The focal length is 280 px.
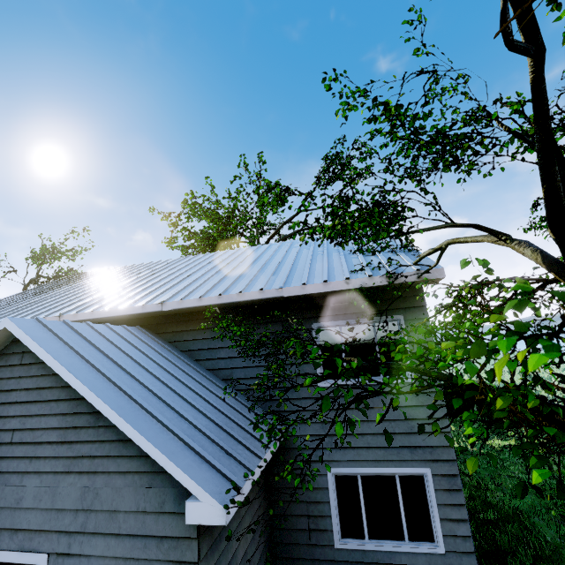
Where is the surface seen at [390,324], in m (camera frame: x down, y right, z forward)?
(0.93, 2.39, 6.25)

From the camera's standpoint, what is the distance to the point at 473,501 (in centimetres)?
830

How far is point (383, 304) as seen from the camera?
632 centimetres

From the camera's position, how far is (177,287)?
805 centimetres

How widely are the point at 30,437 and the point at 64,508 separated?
1141 mm

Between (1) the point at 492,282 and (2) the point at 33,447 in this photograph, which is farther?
(2) the point at 33,447

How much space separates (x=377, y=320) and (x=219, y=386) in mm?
3782

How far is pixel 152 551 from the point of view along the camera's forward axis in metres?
3.43

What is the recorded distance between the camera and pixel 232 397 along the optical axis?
6.11 m

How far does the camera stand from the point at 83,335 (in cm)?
503

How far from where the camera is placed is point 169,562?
3.38 metres

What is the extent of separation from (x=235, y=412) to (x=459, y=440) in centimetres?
1203

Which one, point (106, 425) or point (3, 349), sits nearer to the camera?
point (106, 425)

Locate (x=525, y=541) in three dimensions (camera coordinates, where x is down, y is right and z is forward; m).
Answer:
(5.71, 5.36, 6.23)

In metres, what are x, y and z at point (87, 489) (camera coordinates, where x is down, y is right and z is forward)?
(2.77, -2.60, 3.78)

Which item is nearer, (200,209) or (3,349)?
(3,349)

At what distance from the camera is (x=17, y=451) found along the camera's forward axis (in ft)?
13.6

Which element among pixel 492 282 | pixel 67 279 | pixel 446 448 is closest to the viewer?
pixel 492 282

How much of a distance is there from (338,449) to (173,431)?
3688 mm

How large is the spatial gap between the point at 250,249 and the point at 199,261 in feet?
7.35

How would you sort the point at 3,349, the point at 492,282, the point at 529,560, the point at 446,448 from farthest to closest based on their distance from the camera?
1. the point at 529,560
2. the point at 446,448
3. the point at 3,349
4. the point at 492,282

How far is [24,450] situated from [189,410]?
232 cm

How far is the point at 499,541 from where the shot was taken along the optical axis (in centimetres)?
660
